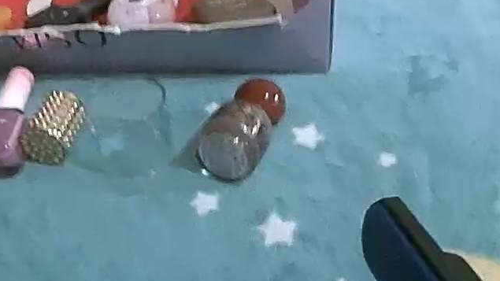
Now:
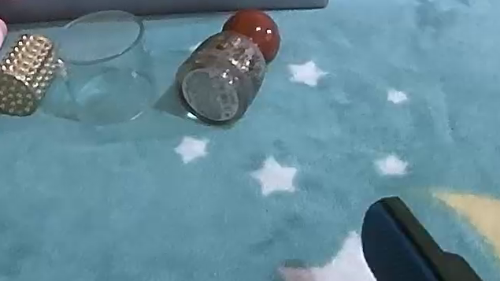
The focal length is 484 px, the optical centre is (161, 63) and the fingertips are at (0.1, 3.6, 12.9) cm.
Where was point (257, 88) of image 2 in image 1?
[263, 150]
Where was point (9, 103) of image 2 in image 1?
[40, 153]
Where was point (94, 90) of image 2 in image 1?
[118, 145]
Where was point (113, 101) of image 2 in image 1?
[135, 156]
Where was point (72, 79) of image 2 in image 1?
[98, 134]
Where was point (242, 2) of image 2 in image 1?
[252, 66]
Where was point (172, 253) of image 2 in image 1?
out of view
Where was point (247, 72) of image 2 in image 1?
[255, 137]
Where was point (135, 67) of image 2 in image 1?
[156, 126]
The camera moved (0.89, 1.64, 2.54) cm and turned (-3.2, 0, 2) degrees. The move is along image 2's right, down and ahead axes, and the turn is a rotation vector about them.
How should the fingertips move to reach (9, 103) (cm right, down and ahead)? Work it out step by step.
In image 1: (40, 153)
Lens distortion: small
With the camera's turn undone = (40, 153) rotated by (3.2, 0, -2) degrees = (44, 129)
Parallax in x = 44 - 9 = 35 px
Pixels from centre = 44 - 161 = -117 px
Depth = (focal length · move right - pixels from centre · move ahead) / parallax = (484 · 0.89 - (-117) · 2.54) / 35 = (430.76 - (-297.18)) / 35 = 727.94 / 35 = 20.8 cm
Right of the camera ≈ -6.8 cm
Down from the camera ≈ 1.8 cm
Offset = (right, down, depth) - fingertips = (-6.8, 1.8, 20.8) - (0.1, 3.6, 12.9) = (-6.9, -1.8, 7.9) cm
Between the fingers? no
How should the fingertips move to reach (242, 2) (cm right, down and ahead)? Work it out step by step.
In image 1: (252, 66)
Lens distortion: small
With the camera's turn undone = (252, 66) rotated by (3.2, 0, -2) degrees = (252, 36)
Parallax in y = 36 - 2 = 34 px
Pixels from centre = 36 - 63 = -27 px
Depth = (focal length · move down - pixels from centre · move ahead) / parallax = (484 · 1.64 - (-27) · 2.54) / 34 = (793.76 - (-68.58)) / 34 = 862.34 / 34 = 25.4 cm
Right of the camera = (x - centre x) · depth / focal length = (242 - 161) · 25.4 / 484 = 4.3 cm
Down from the camera = (y - centre y) · depth / focal length = (2 - 63) · 25.4 / 484 = -3.2 cm
Offset = (right, down, depth) - fingertips = (4.3, -3.2, 25.4) - (0.1, 3.6, 12.9) = (4.2, -6.8, 12.5) cm
Between the fingers? no
